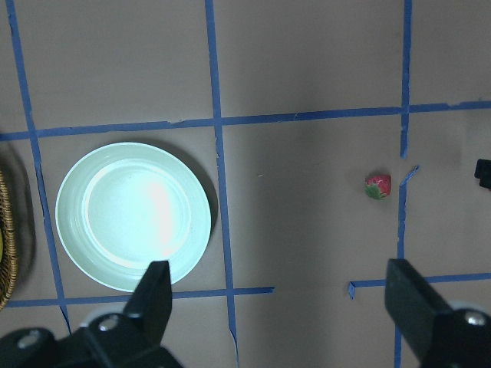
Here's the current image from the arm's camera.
Query: how much further does the gripper need to advance to be level with the plate at <133, 207>
No need to be exact.
Result: 12 in
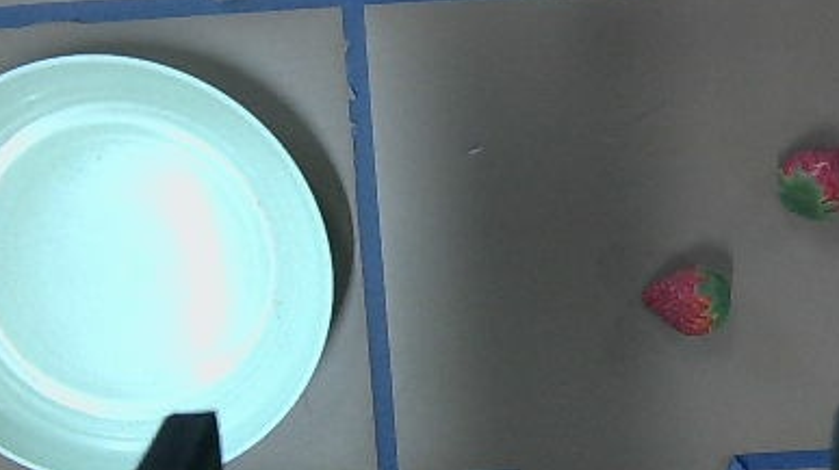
Query: how much further does the gripper need to advance to be level with the plate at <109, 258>
No need to be exact.
Result: 12 in
